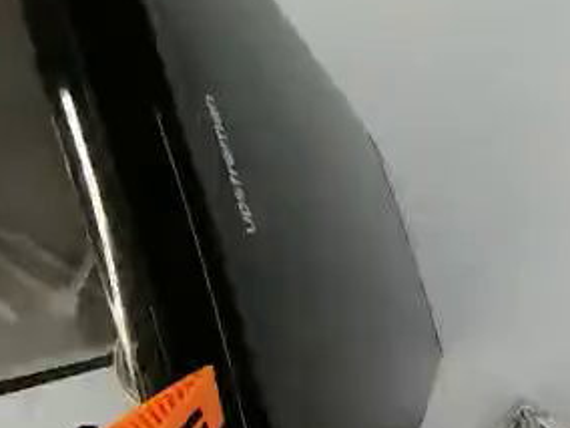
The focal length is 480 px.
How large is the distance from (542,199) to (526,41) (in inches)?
12.14

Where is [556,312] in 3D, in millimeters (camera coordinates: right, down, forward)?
(505, 179, 801)

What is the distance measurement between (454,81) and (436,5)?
156mm

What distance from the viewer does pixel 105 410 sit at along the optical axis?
1.097 meters

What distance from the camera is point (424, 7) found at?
971 mm

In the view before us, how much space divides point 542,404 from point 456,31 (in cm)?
74.8

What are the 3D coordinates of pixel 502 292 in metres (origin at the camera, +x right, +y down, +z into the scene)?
(0.410, 0.145, 0.843)

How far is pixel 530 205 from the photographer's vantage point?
84.6 cm

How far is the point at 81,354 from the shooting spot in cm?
62.7

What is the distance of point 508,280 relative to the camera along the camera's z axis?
0.842 m

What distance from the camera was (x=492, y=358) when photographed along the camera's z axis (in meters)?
0.833

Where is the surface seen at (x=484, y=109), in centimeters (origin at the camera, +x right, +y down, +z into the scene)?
(38.3, -20.8, 90.2)

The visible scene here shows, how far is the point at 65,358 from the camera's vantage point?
599 millimetres

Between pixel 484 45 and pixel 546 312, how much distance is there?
534 mm

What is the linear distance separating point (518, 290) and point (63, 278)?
74.0 centimetres

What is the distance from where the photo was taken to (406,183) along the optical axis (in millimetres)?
940

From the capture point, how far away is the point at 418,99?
954 mm
